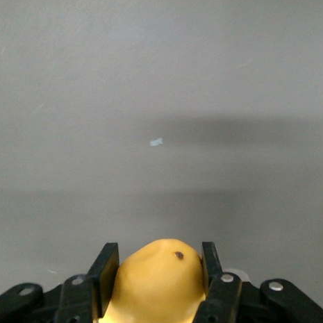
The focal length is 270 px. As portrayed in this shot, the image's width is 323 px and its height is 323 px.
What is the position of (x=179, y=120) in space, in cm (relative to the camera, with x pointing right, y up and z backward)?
(1.8, 4.3, -28.1)

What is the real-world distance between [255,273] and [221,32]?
28.8 centimetres

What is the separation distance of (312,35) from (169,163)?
19.0 centimetres

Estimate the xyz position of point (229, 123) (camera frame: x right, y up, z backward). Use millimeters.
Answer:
(72, 40, -280)

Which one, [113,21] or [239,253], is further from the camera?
[239,253]

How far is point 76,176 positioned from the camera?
0.304m

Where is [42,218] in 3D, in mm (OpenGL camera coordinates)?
(-139, -67, -321)

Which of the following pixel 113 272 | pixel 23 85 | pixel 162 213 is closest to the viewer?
pixel 113 272

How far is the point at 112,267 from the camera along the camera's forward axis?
0.147 meters

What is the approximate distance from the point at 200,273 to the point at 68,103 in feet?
0.707

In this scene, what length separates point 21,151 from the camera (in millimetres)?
296

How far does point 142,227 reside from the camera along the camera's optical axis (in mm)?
321

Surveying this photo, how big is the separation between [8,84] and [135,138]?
13.5 cm

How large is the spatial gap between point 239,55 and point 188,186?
146 mm

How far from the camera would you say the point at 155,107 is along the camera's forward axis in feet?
0.910

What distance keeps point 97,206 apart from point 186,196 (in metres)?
0.103

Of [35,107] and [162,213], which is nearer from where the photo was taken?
[35,107]

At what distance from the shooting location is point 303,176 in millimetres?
296

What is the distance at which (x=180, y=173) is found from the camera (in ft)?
0.980

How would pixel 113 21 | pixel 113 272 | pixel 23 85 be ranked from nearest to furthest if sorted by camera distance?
pixel 113 272, pixel 113 21, pixel 23 85

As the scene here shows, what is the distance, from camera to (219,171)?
29.7 cm

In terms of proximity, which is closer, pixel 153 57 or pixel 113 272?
pixel 113 272

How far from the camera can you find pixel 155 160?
0.968 feet
